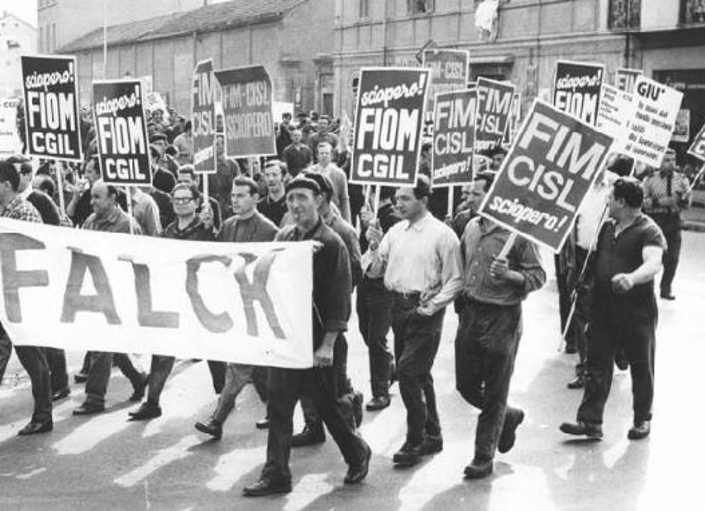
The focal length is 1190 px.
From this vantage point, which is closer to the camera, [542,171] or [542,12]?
[542,171]

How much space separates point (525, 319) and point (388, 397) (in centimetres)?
394

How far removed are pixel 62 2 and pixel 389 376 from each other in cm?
7488

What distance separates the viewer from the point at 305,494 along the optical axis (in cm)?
673

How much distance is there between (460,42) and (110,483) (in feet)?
93.5

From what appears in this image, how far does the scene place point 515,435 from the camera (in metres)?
7.86

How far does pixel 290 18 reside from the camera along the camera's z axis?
47.3 metres

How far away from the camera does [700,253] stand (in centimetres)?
1859

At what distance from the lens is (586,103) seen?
1293cm

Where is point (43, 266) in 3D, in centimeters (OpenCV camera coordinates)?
(-193, 7, 743)

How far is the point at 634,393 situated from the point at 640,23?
1973 cm

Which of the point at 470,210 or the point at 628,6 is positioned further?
the point at 628,6

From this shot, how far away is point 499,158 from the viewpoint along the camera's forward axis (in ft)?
45.1

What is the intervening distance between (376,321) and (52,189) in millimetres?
5217

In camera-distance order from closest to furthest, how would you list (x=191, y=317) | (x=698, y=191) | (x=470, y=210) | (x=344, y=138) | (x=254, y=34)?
(x=191, y=317) → (x=470, y=210) → (x=344, y=138) → (x=698, y=191) → (x=254, y=34)

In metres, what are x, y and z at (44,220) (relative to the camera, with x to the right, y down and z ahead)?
(-2.37, -0.27, 9.16)

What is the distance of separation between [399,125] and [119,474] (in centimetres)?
345

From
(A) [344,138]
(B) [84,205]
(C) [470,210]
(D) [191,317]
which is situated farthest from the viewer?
(A) [344,138]

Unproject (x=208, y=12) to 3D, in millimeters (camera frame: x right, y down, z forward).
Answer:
(-7016, -11791, 57569)

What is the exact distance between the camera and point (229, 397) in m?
7.95

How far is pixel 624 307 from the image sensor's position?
789cm

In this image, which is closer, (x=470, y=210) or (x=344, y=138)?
(x=470, y=210)

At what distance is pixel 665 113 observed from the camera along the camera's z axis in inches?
544
